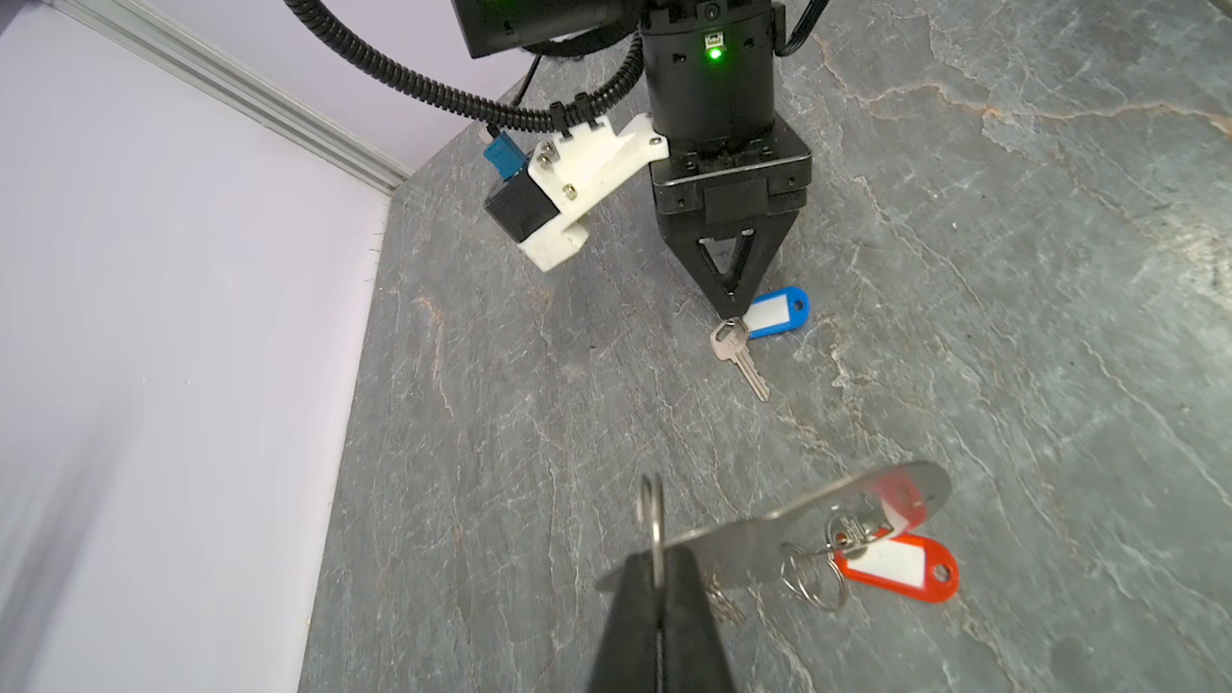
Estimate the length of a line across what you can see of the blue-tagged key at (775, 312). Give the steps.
Real span ~ 3.7 cm
Edge pixels: (744, 323), (809, 302)
Span in the image = sqrt((809 - 744)**2 + (323 - 302)**2) = 68 px
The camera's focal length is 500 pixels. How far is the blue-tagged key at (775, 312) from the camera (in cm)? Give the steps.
Depth = focal length * real span / span in the image = 500 * 3.7 / 68 = 27.2 cm
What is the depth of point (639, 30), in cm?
19.1
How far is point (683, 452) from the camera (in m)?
0.287
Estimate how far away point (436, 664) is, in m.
0.340
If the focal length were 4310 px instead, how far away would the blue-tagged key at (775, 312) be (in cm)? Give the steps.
Depth = focal length * real span / span in the image = 4310 * 3.7 / 68 = 234.5 cm
